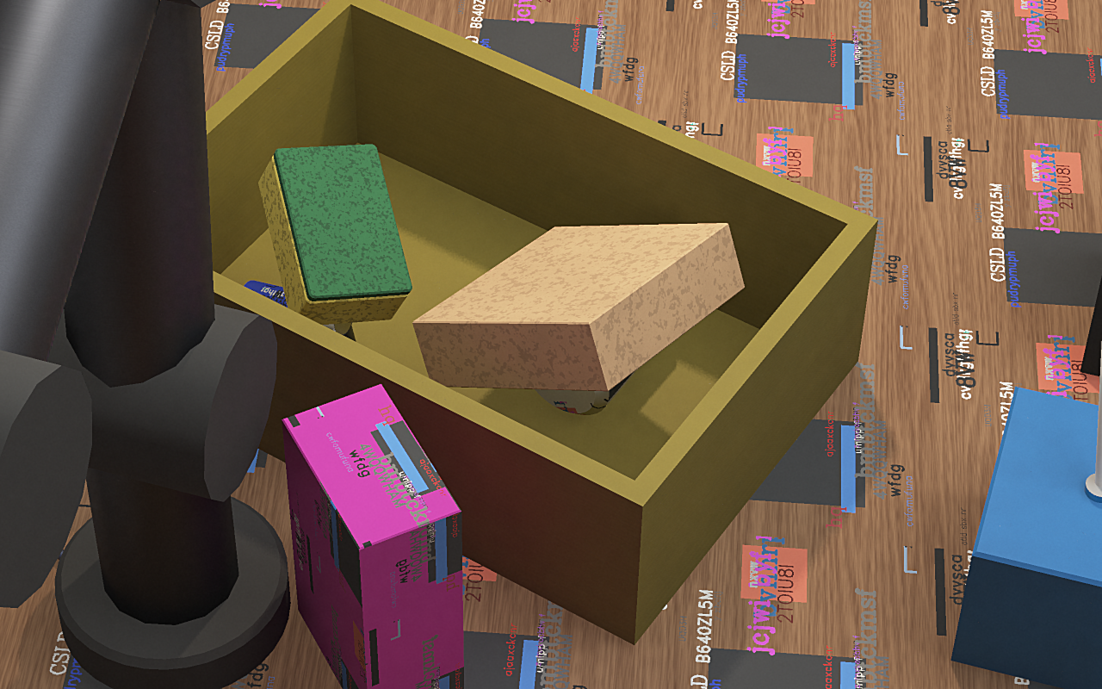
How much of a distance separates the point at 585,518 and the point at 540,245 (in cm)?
20.9

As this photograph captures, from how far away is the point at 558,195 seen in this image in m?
1.714

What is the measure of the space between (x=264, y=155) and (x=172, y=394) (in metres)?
0.381

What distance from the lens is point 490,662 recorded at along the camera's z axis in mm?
1512

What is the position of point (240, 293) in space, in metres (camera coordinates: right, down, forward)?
(-0.174, -0.029, 1.537)

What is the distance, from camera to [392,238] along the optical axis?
5.251ft

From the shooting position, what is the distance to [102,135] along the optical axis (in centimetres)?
112.8

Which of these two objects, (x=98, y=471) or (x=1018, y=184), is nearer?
(x=98, y=471)

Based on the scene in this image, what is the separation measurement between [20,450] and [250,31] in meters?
0.880

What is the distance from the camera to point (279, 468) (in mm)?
1607

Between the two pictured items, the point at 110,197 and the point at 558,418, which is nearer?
the point at 110,197

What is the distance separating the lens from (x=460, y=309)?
60.70 inches

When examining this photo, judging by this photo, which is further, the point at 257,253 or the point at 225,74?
the point at 225,74

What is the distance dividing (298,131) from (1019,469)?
1.696 ft

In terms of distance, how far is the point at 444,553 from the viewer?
1394 millimetres

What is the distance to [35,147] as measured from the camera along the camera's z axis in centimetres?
109.9

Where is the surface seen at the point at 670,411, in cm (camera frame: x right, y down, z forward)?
(7.1, 4.0, 163.8)
